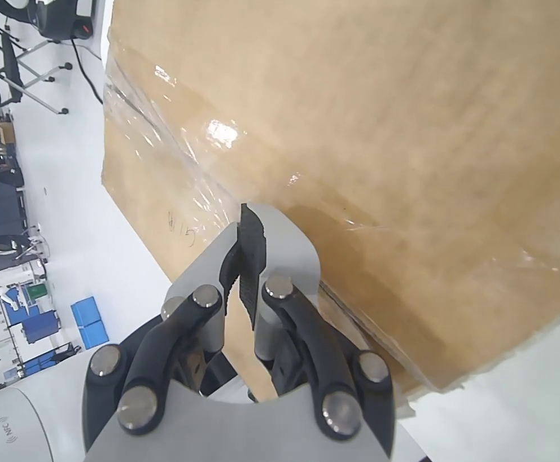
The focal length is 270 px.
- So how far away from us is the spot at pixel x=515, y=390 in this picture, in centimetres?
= 23.7
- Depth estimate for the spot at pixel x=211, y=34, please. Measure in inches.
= 5.3
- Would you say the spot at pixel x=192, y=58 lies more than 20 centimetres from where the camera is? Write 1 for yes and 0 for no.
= 0
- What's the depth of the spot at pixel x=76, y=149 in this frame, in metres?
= 2.202
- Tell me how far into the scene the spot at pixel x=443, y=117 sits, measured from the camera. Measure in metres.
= 0.087
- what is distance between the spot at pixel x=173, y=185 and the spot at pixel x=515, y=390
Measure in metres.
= 0.332
